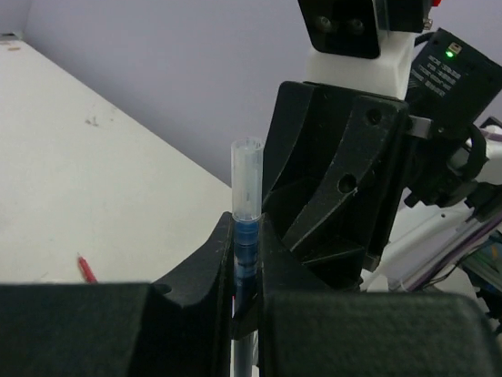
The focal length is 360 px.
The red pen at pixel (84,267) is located 37.4 cm from the end effector's fingertips.
